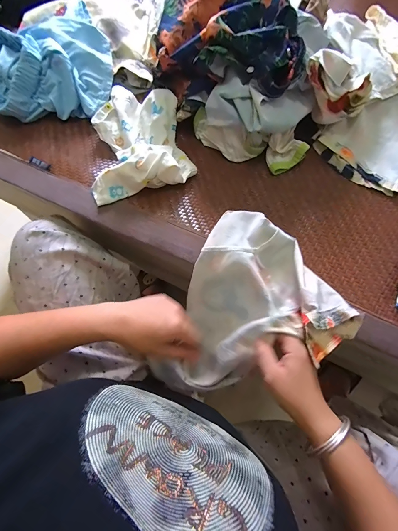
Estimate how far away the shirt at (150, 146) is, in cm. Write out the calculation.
Edges: (115, 85), (115, 202)
Actual size ≈ 19.5 cm
Size in pixels = 202 − 85 = 117 px
Focal length ≈ 280 px
Depth = focal length × actual size ÷ size in pixels = 280 × 19.5 ÷ 117 = 46.7 cm
